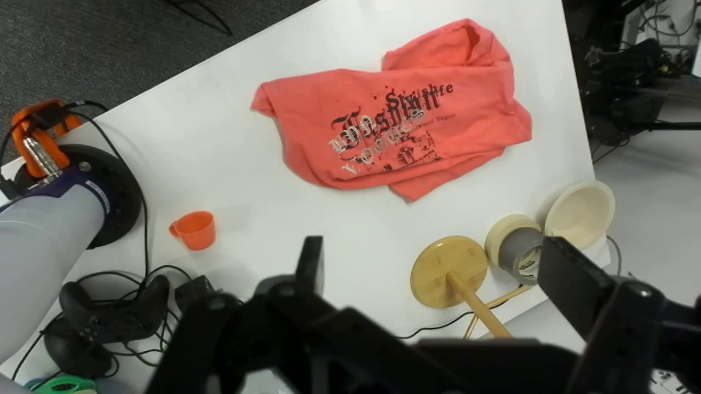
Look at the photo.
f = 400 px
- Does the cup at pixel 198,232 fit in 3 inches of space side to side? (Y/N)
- Y
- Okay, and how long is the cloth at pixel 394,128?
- 15.7 inches
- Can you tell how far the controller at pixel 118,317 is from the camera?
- 25.2 inches
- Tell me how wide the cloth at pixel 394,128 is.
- 9.3 inches
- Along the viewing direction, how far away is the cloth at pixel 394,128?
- 25.8 inches
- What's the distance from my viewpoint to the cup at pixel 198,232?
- 23.7 inches
